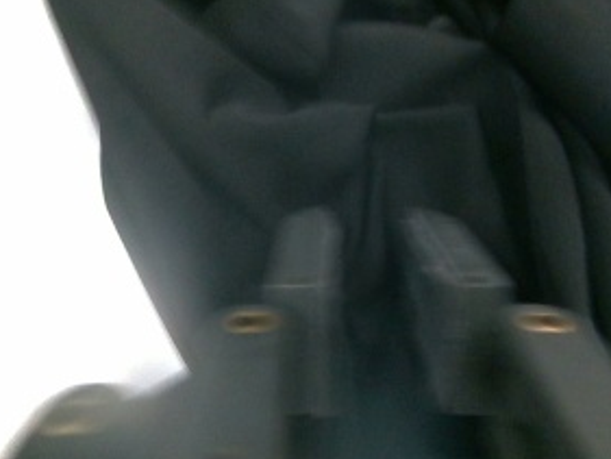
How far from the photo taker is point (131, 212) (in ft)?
0.412

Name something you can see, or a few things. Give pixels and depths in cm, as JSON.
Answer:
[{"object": "cloth", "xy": [431, 120], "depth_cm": 13.9}]

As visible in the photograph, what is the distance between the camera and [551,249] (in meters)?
0.127

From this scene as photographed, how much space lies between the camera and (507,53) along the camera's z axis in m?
0.145

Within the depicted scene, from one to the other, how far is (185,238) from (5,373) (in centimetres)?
5.9

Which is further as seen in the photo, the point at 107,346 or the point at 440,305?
the point at 107,346

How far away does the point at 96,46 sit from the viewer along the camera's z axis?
0.479 feet

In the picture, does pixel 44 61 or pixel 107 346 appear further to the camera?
pixel 44 61

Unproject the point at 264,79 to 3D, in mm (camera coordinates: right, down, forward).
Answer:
(-12, -46, 144)

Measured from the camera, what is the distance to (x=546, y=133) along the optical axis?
13.5 cm

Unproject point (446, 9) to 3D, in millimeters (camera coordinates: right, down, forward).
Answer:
(48, -75, 157)

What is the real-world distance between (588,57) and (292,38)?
86 mm

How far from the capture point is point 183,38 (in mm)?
144

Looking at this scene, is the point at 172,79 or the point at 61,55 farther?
the point at 61,55

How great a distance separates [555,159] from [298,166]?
0.073m

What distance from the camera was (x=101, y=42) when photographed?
145mm

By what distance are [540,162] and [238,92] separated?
0.089 metres

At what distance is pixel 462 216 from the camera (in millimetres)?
131
